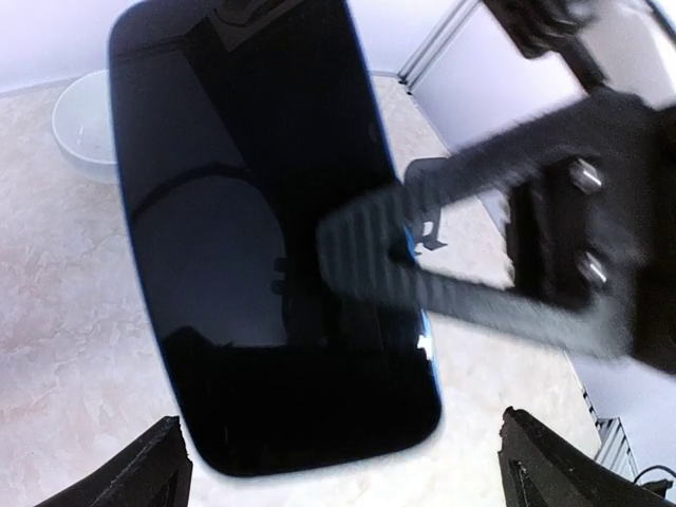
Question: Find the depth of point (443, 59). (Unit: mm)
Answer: 600 mm.

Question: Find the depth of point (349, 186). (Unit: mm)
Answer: 91 mm.

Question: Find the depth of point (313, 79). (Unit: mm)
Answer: 88 mm.

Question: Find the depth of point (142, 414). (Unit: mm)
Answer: 225 mm.

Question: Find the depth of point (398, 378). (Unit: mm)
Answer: 89 mm.

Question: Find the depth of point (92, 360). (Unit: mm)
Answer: 225 mm.

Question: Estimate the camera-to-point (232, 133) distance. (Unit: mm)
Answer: 86 mm.

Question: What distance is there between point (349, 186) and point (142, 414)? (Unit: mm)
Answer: 237 mm.

